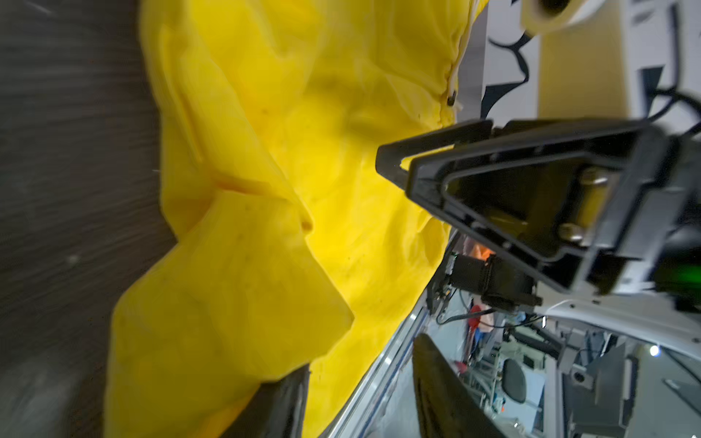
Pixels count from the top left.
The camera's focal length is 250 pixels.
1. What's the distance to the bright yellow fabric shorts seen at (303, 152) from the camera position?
Approx. 0.138 m
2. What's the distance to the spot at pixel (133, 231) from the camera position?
Approx. 0.093 m
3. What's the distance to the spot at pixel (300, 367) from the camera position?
Approx. 0.079 m
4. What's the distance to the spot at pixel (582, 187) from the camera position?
Approx. 0.091 m
